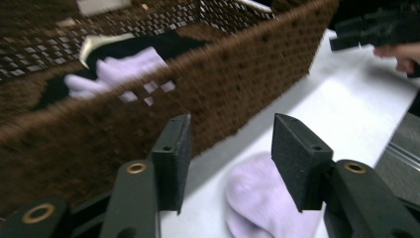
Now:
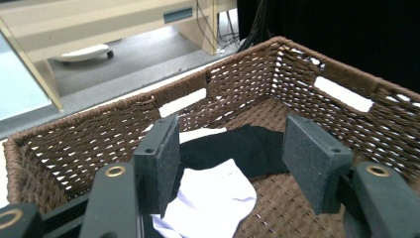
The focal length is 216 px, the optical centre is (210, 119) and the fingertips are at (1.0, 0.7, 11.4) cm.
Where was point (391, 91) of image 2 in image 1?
out of view
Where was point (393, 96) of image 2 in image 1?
out of view
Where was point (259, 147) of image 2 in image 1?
[181, 46]
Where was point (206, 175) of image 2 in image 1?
[129, 63]
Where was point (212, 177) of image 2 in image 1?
[134, 63]
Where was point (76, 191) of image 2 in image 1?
out of view
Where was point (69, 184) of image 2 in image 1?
out of view
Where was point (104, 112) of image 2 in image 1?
out of view
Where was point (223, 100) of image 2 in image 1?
[148, 9]
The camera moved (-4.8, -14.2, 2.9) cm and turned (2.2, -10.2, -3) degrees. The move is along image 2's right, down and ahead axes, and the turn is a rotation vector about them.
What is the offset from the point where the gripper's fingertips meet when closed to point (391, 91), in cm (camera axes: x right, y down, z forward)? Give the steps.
Match in image 1: out of view, so can't triangulate
Depth by eye ≈ 25.5 cm
Right of the camera ≈ 21.7 cm
Down from the camera ≈ -3.3 cm
Offset = (right, down, depth) - fingertips = (21.7, -3.3, 25.5) - (1.0, 0.7, 11.4) = (20.7, -4.0, 14.1) cm
Is that point where the fingertips would close? no
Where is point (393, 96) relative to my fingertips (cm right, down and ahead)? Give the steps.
Match in image 1: out of view, so can't triangulate
Depth by eye ≈ 25.5 cm
Right of the camera ≈ 21.9 cm
Down from the camera ≈ -2.7 cm
Offset = (right, down, depth) - fingertips = (21.9, -2.7, 25.5) - (1.0, 0.7, 11.4) = (20.9, -3.4, 14.1) cm
Is that point where the fingertips would close? no
